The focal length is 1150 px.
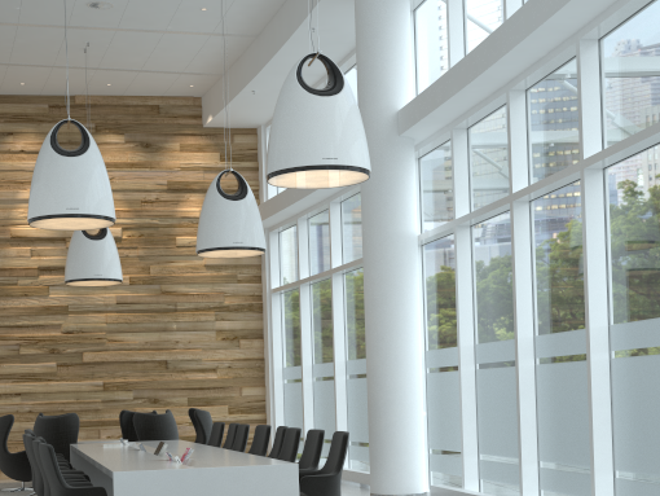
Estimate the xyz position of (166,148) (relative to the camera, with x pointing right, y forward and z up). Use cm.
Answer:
(-293, 2069, 177)

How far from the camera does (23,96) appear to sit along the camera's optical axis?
20.2 meters

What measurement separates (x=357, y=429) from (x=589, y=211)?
25.3 ft

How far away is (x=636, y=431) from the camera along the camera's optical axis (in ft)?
30.6

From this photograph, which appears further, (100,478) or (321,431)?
(100,478)

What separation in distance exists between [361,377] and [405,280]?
11.6 feet

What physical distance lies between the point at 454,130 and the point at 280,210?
608 centimetres

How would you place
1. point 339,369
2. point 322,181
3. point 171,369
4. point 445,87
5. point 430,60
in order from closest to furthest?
point 322,181, point 445,87, point 430,60, point 339,369, point 171,369

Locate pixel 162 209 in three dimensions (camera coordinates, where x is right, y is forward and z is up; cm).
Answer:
(-299, 2049, 69)

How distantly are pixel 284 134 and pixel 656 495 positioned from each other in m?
4.10

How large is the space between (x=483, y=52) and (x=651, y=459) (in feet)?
14.0

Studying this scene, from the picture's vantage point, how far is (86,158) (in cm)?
1132

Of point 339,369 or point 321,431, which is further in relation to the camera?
point 339,369

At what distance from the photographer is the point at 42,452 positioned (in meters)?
8.93

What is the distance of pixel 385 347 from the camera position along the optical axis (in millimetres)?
13465

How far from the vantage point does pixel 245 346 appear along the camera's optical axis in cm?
2052

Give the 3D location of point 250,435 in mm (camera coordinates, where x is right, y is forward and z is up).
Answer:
(-1420, 20318, -3351)

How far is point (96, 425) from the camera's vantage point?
19.7m

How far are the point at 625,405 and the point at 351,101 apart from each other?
11.0 feet

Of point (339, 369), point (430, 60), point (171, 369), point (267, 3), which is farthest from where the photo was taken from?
point (171, 369)

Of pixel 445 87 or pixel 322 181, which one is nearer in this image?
pixel 322 181

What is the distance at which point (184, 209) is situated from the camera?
20.6 meters

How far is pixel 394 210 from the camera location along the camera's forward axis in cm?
1365
